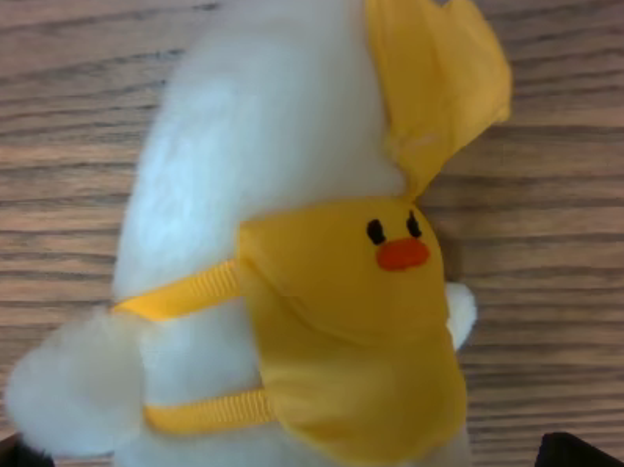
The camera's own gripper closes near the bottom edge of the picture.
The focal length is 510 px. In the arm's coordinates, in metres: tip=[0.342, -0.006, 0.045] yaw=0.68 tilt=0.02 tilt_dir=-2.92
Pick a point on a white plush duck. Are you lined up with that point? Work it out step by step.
White plush duck: at (290, 309)
Where the gripper would land: (284, 462)
Error right in the picture ≈ 0.002 m
Error up in the picture ≈ 0.037 m
Picture right, in the arm's axes = (cos(yaw), sin(yaw)) = (cos(0.68), sin(0.68)) = (0.778, 0.629)
Picture up, in the arm's axes = (-sin(yaw), cos(yaw)) = (-0.629, 0.778)
Move = error right × picture right + error up × picture up = 0.002 × (0.778, 0.629) + 0.037 × (-0.629, 0.778) = (-0.022, 0.030) m
Target = tip + move = (0.342, -0.006) + (-0.022, 0.030) = (0.320, 0.024) m
Length of the move = √((-0.022)² + 0.030²) = 0.037 m
Lined up (within 0.02 m)? 0.037 ≥ 0.02, so no
